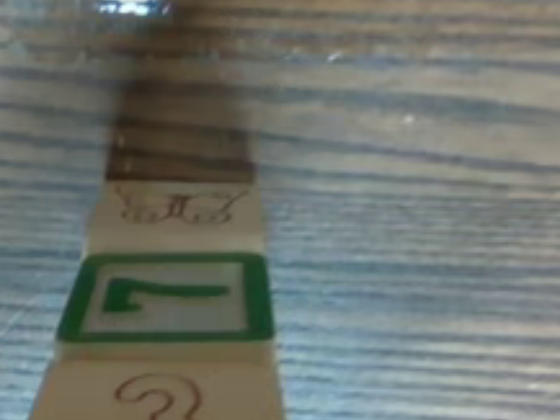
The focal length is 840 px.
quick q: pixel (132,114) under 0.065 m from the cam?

no

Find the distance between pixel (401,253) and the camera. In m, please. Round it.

0.17

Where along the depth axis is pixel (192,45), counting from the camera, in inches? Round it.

6

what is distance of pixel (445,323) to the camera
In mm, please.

180

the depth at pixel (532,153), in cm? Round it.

17

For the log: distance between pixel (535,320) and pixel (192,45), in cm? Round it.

9

